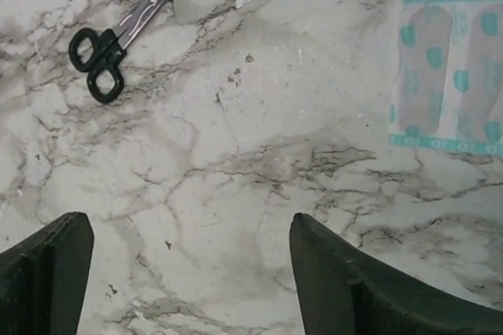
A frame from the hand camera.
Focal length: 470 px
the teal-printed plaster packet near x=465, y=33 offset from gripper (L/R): 14.4 cm right
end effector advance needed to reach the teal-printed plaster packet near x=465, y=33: 12.8 cm
